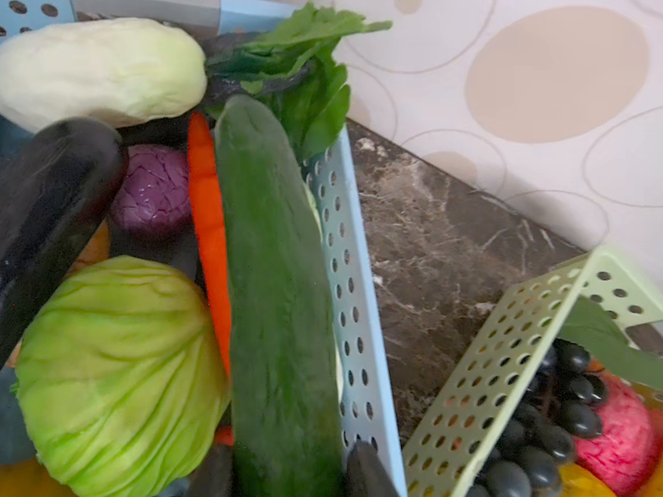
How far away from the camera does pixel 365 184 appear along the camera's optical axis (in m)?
0.322

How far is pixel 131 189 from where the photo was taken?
0.202 m

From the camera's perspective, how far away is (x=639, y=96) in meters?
0.278

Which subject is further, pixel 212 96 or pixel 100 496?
pixel 212 96

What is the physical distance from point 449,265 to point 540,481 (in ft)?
0.525

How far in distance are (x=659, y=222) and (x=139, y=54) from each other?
41.9 cm

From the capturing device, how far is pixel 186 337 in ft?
0.514

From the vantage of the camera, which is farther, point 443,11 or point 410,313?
point 410,313

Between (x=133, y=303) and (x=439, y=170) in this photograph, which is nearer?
(x=133, y=303)

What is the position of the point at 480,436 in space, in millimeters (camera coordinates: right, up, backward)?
(76, -92, -215)

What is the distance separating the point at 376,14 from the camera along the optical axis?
0.275 meters

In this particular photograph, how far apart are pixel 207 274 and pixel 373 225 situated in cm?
16.5

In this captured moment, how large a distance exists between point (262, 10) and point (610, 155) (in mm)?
278

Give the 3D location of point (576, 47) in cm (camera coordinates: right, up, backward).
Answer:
(15.2, 11.9, -26.3)

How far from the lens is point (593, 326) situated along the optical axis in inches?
10.52

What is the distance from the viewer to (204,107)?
0.754 ft

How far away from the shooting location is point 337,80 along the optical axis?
0.219 meters

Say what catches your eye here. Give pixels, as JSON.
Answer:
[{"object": "long dark-green toy cucumber", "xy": [273, 271]}]
